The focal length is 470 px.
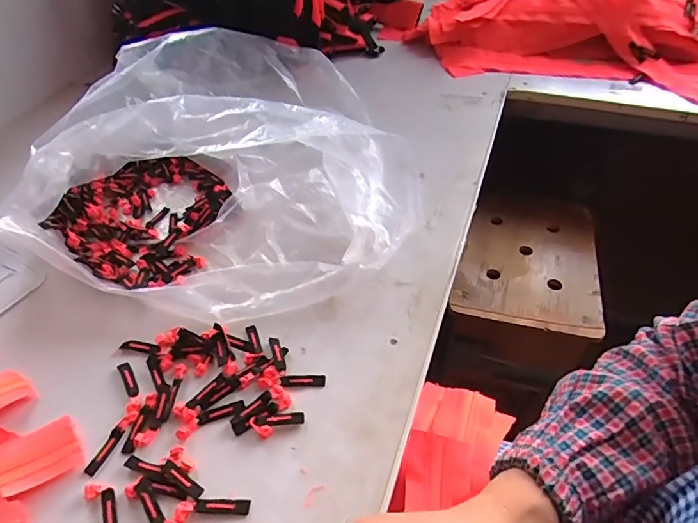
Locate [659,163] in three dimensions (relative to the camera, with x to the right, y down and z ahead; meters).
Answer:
(0.672, -0.211, 1.010)

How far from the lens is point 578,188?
44.51 inches

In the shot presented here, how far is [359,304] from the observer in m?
0.563

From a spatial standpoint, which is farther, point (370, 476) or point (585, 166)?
point (585, 166)

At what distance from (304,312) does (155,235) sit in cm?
26.1

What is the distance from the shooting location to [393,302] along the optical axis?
22.17 inches

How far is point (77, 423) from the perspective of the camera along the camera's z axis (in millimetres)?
469

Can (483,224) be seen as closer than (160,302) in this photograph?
No

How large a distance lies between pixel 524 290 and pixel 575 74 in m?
0.488

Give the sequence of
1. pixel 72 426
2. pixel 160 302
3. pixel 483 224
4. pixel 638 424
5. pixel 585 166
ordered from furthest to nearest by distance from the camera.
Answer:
pixel 585 166
pixel 483 224
pixel 160 302
pixel 72 426
pixel 638 424

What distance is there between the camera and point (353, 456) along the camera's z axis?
1.431 ft

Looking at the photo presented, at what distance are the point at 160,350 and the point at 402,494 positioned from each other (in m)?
0.300

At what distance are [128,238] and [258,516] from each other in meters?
0.422

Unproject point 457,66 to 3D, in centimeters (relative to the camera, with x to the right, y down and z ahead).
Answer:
(23.5, -42.1, 101.2)

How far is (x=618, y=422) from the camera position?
0.291 meters

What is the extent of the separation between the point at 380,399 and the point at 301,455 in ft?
0.314

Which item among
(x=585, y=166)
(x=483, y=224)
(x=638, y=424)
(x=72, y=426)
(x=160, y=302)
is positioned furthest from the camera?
(x=585, y=166)

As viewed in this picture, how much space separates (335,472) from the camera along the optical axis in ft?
1.404

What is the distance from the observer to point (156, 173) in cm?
74.6

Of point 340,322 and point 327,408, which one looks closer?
point 327,408

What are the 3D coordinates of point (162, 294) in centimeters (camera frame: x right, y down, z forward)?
(-21.9, 3.9, 55.2)

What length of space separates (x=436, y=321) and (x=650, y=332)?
23.7cm

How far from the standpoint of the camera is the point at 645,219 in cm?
109.9
